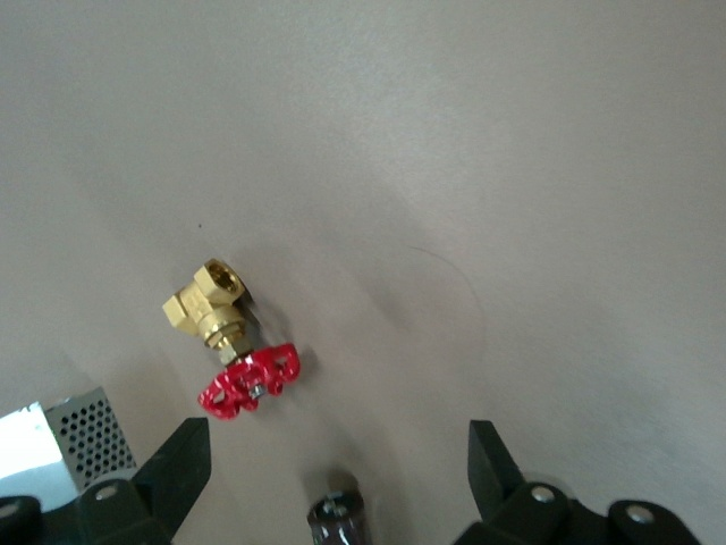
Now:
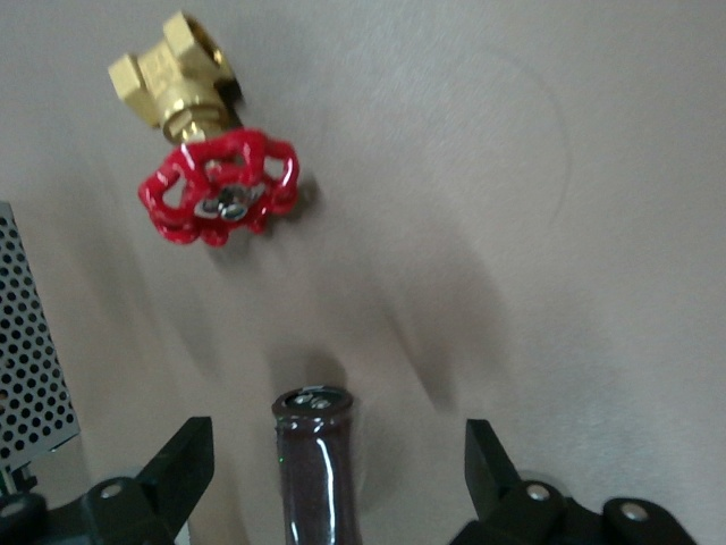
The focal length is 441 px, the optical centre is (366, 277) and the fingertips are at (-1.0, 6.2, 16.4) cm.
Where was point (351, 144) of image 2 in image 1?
[331, 322]
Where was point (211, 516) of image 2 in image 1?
out of view
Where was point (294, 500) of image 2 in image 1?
out of view
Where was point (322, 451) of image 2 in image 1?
[345, 544]
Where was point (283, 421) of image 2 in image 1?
[315, 530]
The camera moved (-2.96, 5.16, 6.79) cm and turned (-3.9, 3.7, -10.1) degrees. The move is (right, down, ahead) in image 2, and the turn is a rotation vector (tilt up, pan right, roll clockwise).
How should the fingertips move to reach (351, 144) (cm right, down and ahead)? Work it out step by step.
In image 1: (331, 322)
Lens distortion: small
Without the rotation = (331, 322) rotated by (3.9, -3.7, 10.1) degrees = (298, 283)
Disparity in y = 283 - 144 = 139 px
Pixels from centre = 283 - 277 = 6 px
Depth = (focal length * move down - pixels from centre * move ahead) / disparity = (441 * 5.16 - 6 * 6.79) / 139 = (2275.56 - 40.74) / 139 = 2234.82 / 139 = 16.1 cm
Right of the camera = (x - centre x) * depth / focal length = (351 - 366) * 16.1 / 441 = -0.5 cm
Down from the camera = (y - centre y) * depth / focal length = (144 - 277) * 16.1 / 441 = -4.9 cm
From the fingertips = (right, down, depth) - fingertips = (-0.5, -4.9, 16.1) - (-1.0, 6.2, 16.4) = (0.5, -11.1, -0.3) cm
If I closed now, would that point be between the fingertips? no
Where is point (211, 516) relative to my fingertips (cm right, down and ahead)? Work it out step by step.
In image 1: out of view, so can't triangulate
Estimated depth ~ 19.3 cm
Right of the camera ~ -6.9 cm
Down from the camera ~ 10.6 cm
From the fingertips = (right, down, depth) - fingertips = (-6.9, 10.6, 19.3) - (-1.0, 6.2, 16.4) = (-5.9, 4.4, 2.9) cm
If I closed now, would that point be between the fingertips? no
